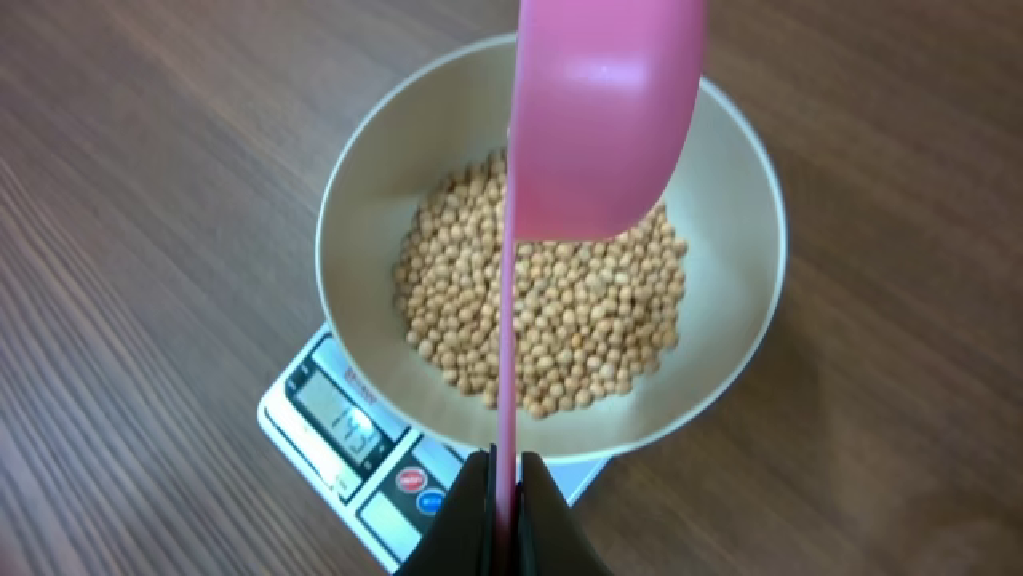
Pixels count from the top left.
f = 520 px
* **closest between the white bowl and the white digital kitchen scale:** The white bowl
